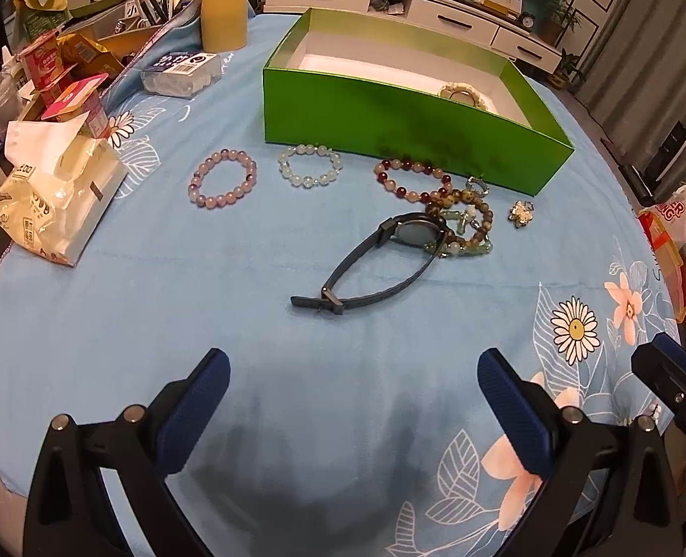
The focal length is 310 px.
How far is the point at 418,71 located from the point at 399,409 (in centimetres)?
39.7

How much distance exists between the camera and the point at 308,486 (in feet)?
0.44

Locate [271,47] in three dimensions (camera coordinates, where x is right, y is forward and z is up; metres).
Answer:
(-0.103, 0.323, 0.317)

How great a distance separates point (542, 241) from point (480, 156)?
9.8cm

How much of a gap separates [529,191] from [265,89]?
0.26 meters

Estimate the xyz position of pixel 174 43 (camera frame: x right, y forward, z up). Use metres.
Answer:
(-0.216, 0.251, 0.290)

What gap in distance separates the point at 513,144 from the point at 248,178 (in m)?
0.22

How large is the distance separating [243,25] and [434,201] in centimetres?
36.5

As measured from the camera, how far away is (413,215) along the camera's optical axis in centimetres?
18.6

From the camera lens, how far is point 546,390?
17.6 cm

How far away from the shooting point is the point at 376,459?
147mm

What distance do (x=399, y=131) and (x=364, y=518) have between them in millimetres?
266

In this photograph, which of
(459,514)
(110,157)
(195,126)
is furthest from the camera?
(195,126)

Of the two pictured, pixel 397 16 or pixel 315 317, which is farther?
pixel 397 16

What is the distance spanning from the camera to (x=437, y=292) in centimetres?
19.8

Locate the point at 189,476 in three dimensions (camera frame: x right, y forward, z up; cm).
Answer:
(-8.5, 12.5, -11.0)

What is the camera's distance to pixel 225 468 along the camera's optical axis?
0.434ft

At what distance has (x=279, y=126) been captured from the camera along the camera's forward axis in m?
0.22

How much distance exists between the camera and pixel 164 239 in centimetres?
18.4

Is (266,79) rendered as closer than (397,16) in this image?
Yes

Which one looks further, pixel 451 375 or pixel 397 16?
pixel 397 16

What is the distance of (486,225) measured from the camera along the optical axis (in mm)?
223

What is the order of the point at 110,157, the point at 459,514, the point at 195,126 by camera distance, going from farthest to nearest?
the point at 195,126
the point at 110,157
the point at 459,514
